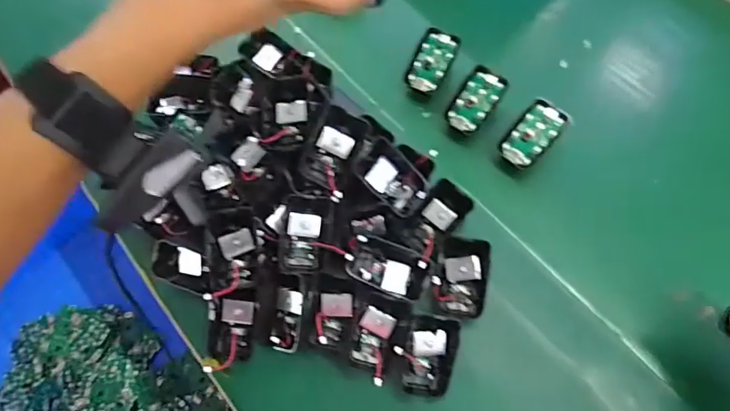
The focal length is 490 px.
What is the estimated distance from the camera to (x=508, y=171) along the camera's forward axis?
50.8cm

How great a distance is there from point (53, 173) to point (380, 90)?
0.541 metres

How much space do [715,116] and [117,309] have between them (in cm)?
96.3

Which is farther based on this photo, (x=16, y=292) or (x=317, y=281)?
(x=16, y=292)

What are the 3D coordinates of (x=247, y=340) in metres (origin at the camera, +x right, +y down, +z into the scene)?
(-0.105, 0.121, 0.434)

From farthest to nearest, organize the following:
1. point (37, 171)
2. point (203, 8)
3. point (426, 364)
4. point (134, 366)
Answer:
point (134, 366) > point (426, 364) > point (203, 8) > point (37, 171)

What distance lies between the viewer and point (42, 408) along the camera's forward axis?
0.773 metres

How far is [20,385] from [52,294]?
0.167 m

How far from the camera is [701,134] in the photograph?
0.678 m

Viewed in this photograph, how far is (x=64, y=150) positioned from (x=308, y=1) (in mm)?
161

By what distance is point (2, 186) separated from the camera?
21.7cm

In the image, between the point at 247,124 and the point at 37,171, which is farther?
the point at 247,124

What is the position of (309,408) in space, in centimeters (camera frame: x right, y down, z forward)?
(-5.0, 18.2, 43.2)

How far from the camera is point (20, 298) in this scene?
2.823 ft

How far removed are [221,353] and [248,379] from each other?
0.116 feet

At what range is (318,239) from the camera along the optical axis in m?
0.449

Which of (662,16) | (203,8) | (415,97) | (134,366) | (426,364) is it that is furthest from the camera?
(134,366)

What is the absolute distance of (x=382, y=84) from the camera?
724 millimetres

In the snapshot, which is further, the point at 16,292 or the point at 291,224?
the point at 16,292

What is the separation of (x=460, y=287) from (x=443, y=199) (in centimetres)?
8.2

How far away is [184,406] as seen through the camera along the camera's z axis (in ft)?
2.520

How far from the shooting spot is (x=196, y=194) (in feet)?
1.570

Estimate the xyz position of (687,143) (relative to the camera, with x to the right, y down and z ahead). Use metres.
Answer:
(0.453, -0.086, 0.696)
